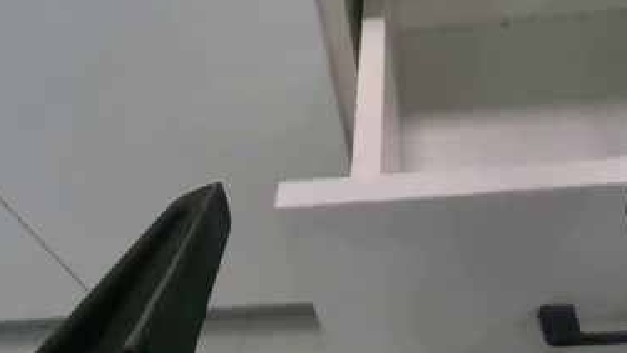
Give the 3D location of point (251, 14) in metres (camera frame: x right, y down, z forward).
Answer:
(-0.046, -0.122, 0.431)

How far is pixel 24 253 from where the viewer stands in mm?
663

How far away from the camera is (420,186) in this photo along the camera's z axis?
229 millimetres

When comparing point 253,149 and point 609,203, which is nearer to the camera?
point 609,203

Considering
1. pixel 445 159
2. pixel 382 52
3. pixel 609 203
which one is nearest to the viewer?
pixel 609 203

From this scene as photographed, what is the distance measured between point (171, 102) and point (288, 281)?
11.13 inches

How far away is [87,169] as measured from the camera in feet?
1.84

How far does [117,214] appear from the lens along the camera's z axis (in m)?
0.60

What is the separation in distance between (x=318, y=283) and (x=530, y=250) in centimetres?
10.6

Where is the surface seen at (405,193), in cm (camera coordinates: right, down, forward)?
(3.9, 0.7, 22.8)

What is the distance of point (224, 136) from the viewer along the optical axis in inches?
20.40

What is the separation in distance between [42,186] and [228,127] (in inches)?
8.41

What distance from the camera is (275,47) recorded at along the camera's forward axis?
44.9cm

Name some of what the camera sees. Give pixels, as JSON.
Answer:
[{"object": "drawer", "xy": [592, 168]}]

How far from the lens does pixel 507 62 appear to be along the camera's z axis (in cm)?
58.0

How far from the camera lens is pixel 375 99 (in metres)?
0.35

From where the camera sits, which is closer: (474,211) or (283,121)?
(474,211)

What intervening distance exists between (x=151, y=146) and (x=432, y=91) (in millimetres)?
284
